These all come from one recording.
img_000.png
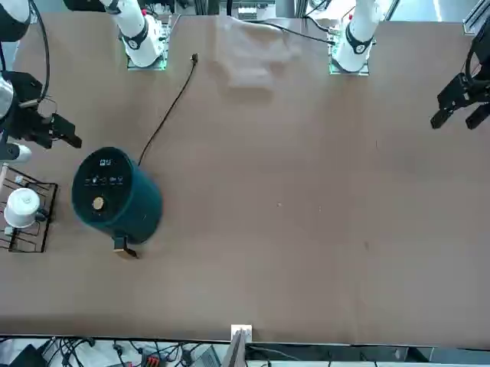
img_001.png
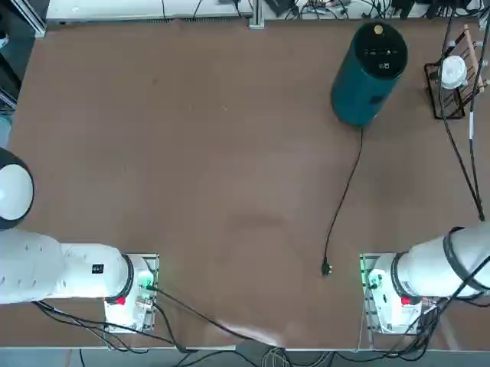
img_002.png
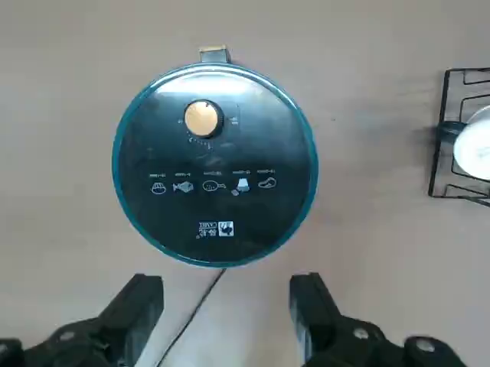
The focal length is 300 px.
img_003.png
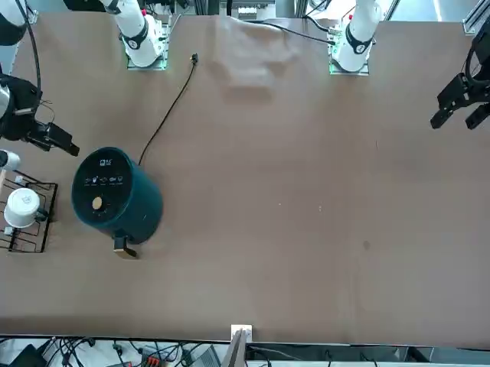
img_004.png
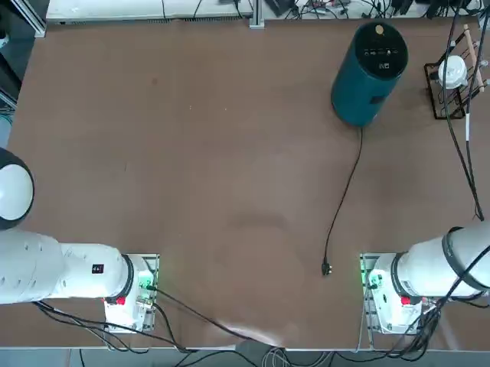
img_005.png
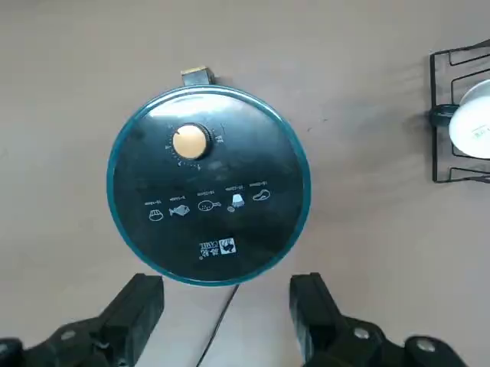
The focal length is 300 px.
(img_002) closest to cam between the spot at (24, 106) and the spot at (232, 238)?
Between the spot at (24, 106) and the spot at (232, 238), the one more in the foreground is the spot at (232, 238).
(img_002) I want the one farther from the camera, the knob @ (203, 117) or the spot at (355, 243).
Between the spot at (355, 243) and the knob @ (203, 117), the one that lies farther from the camera is the spot at (355, 243).
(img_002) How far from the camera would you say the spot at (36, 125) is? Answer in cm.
The distance between the lens and the spot at (36, 125) is 55.8 centimetres.
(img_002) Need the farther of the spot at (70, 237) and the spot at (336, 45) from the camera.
Ranking the spot at (70, 237) and the spot at (336, 45) by depth, the farther comes out as the spot at (70, 237).
